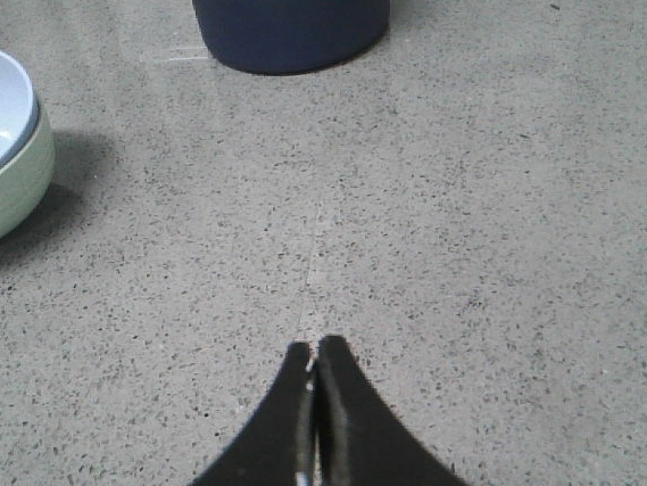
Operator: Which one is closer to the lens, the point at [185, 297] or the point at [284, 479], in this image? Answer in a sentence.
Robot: It's the point at [284, 479].
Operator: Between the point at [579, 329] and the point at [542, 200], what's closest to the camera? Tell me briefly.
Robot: The point at [579, 329], I think.
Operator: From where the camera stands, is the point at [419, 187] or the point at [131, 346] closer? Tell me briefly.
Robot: The point at [131, 346], I think.
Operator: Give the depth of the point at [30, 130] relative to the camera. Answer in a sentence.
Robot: It's 30 cm away.
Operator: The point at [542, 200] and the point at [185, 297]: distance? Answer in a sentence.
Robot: It comes to 20 cm.
